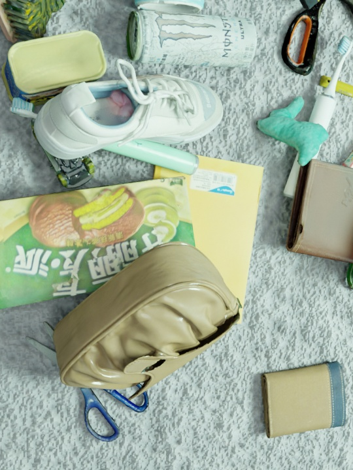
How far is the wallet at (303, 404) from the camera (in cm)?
80.8
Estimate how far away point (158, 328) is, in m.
0.60
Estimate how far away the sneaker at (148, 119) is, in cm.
64.2
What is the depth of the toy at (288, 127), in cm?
75.6
